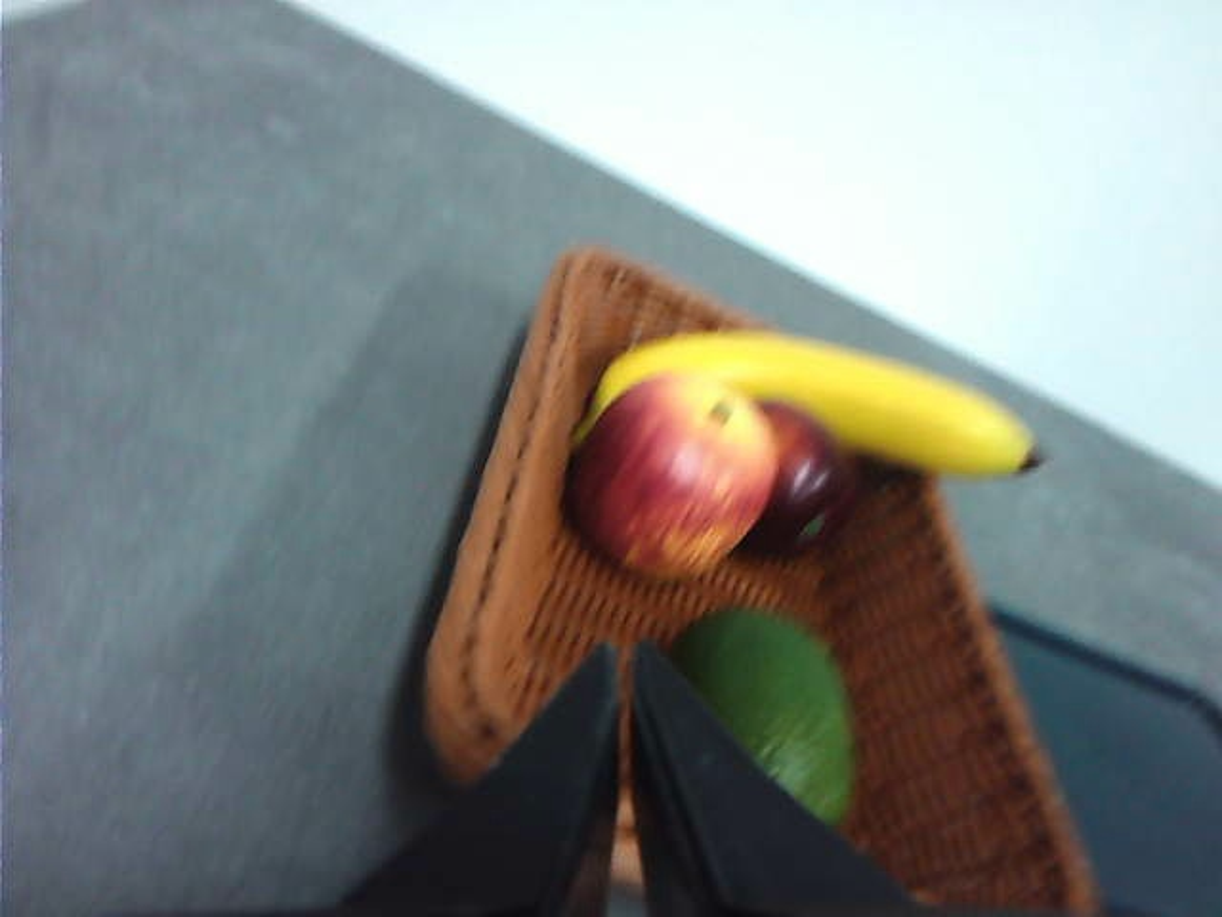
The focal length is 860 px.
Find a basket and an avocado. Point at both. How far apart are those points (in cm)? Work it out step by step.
Basket: pixel (506, 553), depth ~ 22.9 cm
Avocado: pixel (776, 703), depth ~ 24.0 cm
Offset in the image plane ~ 8.5 cm
Depth offset = 24.0 - 22.9 = 1.1 cm
Straight-line distance = sqrt(offset in the image plane**2 + depth offset**2) = sqrt(8.5**2 + 1.1**2) = 8.6 cm
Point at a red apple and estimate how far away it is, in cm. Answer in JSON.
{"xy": [667, 472], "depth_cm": 29.4}
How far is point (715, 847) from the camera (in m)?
0.07
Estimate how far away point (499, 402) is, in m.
0.39
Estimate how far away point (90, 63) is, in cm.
43.7
